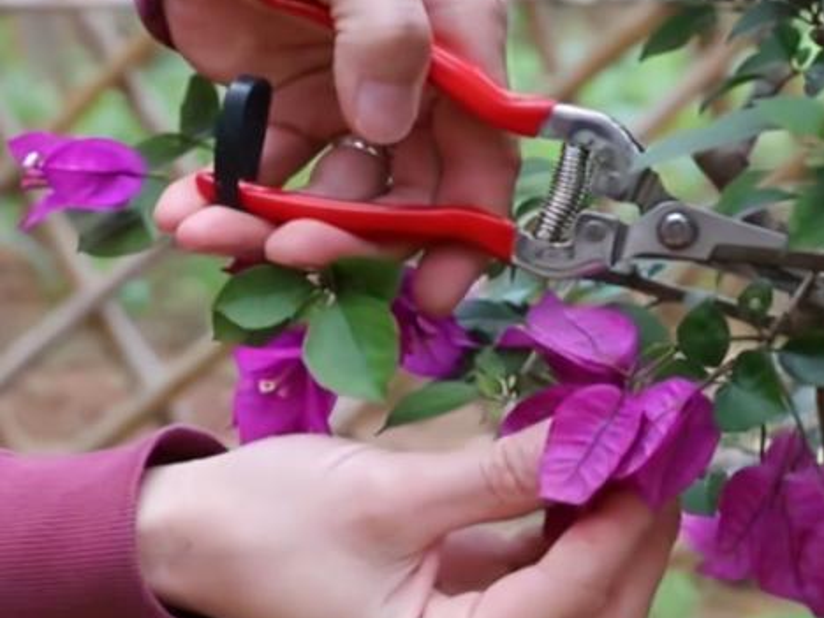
Prompt: Give me the depth of the shear spring. Give it in millimetres. Answer in JSON.
Response: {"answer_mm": 804}

Prompt: Estimate, in the real 3D scene, the distance from the red plastic grip located at x=379, y=217 to the shear spring located at x=564, y=194. Give it in millimetres. Answer in JSON.
Response: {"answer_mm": 51}

Prompt: Next, the distance between the spot at x=643, y=231 and the spot at x=323, y=263. Give it in millimetres. Answer in JSON.
Response: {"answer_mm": 90}

Prompt: Depth reading at the spot at x=537, y=446, in millimetres? Answer in JSON.
Response: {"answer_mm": 763}

Prompt: What's the distance from my viewpoint to the spot at x=643, y=231, in millimetres? Answer in JSON.
Response: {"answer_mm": 800}

Prompt: Could you estimate how far the red plastic grip located at x=379, y=217 is from the camera, in millimetres? Answer in JSON.
Response: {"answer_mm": 803}

Prompt: How far would I have to move to get from the spot at x=599, y=175 to the spot at x=537, y=446 in a straight line, in millimetres? Answer in JSON.
Response: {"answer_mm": 82}

Prompt: The spot at x=599, y=175 is how far from the camera, in millimetres? Answer in JSON.
Response: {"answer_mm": 799}

